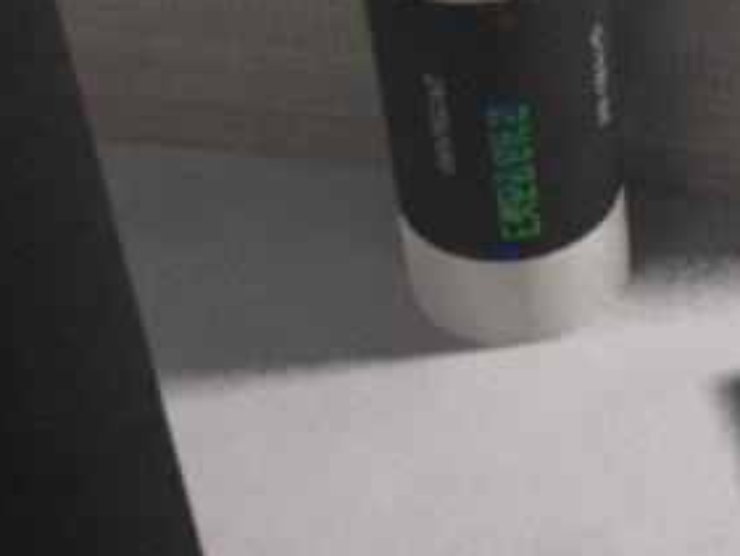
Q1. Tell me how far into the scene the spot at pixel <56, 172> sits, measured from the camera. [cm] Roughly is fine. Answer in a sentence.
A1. The spot at pixel <56, 172> sits about 35 cm away.

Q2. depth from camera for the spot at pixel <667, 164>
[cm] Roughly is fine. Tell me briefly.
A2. Close to 101 cm.

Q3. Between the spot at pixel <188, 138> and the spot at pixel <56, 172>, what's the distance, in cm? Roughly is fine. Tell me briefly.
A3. About 72 cm, straight-line.

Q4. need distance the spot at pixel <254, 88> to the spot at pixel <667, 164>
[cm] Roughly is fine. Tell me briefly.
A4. Just about 15 cm.

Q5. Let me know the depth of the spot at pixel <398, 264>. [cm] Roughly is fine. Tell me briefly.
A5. 101 cm from the camera.

